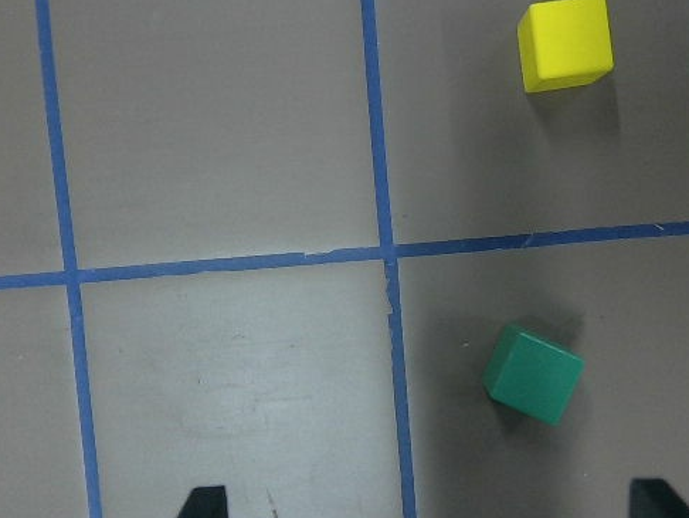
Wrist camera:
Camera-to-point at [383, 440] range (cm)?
49.5 centimetres

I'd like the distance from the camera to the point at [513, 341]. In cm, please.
43.6 centimetres

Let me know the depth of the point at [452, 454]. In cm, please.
49.2 centimetres

